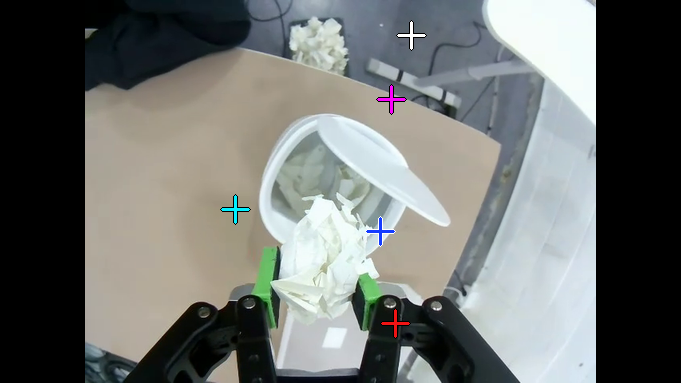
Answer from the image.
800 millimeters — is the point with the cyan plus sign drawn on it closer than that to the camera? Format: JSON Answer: {"estimate": true}
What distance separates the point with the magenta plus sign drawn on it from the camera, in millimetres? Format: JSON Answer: {"estimate_mm": 379}
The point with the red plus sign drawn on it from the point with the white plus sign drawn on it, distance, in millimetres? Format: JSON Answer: {"estimate_mm": 1379}
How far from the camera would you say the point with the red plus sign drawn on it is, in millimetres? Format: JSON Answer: {"estimate_mm": 90}
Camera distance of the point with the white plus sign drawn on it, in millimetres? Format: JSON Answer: {"estimate_mm": 1173}
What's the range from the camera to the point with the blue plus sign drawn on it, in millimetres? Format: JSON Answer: {"estimate_mm": 287}
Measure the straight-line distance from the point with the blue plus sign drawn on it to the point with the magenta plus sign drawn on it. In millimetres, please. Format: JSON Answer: {"estimate_mm": 193}
